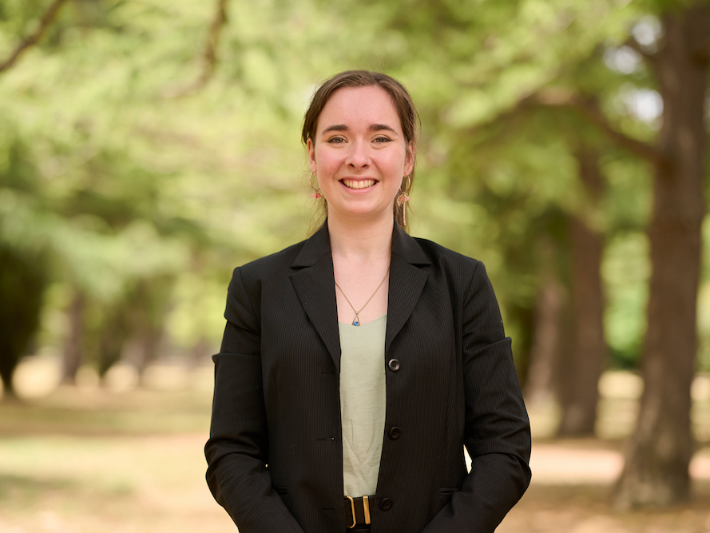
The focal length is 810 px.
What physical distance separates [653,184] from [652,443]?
2913 mm

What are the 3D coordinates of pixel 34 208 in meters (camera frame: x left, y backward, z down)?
(6.96, -17.71, -1.25)

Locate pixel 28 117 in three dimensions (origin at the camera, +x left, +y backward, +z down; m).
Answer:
(2.64, -6.59, -1.20)

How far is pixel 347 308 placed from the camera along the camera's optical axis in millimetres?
2297

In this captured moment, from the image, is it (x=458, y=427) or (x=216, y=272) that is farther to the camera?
(x=216, y=272)

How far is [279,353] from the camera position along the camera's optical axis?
7.18 ft

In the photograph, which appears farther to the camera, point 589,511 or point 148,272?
point 148,272

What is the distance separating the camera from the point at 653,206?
9323mm

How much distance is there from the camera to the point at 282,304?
2.27 metres

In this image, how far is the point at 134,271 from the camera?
2051 centimetres

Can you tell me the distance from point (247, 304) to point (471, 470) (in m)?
0.77

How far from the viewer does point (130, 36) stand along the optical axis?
661 centimetres

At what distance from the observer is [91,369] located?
48211 mm

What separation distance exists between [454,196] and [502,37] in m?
6.36

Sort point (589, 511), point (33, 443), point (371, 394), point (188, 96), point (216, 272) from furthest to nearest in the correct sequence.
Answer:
point (216, 272)
point (33, 443)
point (589, 511)
point (188, 96)
point (371, 394)

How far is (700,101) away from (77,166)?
13768 millimetres

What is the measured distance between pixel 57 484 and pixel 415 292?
30.5ft

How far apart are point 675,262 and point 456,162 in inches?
105

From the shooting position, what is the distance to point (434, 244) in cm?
240

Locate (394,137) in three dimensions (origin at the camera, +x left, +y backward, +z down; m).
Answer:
(-0.11, -2.31, -0.37)

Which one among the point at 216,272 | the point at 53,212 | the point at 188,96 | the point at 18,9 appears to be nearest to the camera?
the point at 18,9

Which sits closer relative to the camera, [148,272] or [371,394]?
[371,394]

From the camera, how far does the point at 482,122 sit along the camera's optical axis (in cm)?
843
